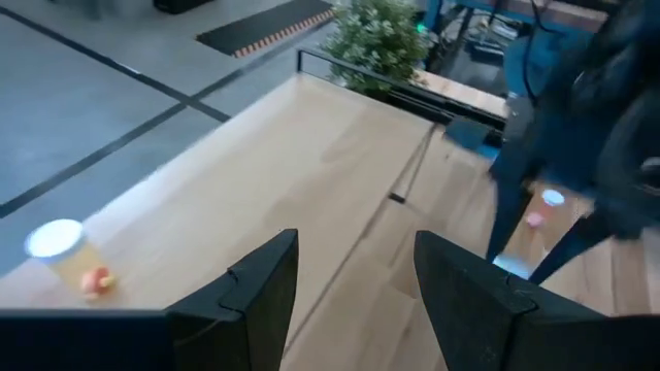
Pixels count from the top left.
Question: How far forward along the gripper's axis does the white cap seen at (x=54, y=240) sit relative to the gripper's fingertips? [centimetres] No need to be exact.
Answer: About 7 cm

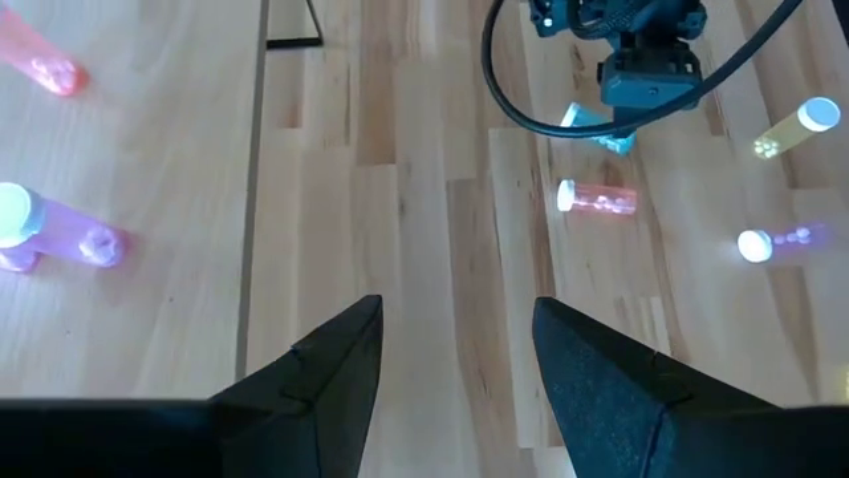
Question: How far forward along the gripper's axis does the white cap seen at (x=21, y=203) sit relative to the gripper's fingertips? [centimetres] No need to be exact.
Answer: About 7 cm

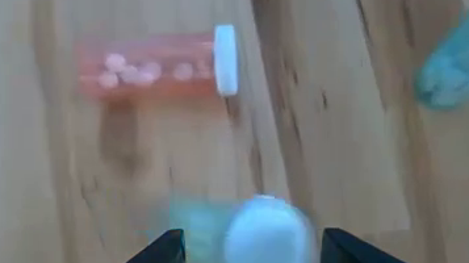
Question: How far forward along the gripper's axis does the pink bottle seen at (x=168, y=65) sit relative to the gripper's fingertips? [centimetres] No need to be exact.
Answer: About 9 cm

